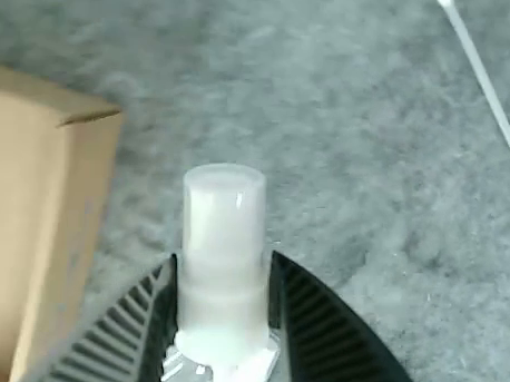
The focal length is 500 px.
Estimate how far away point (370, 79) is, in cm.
20.2
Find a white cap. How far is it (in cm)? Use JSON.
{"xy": [224, 274], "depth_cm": 12.0}
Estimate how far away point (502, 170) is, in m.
0.203
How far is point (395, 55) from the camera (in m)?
0.199
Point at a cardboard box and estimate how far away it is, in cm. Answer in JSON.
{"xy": [1, 155], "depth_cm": 23.0}
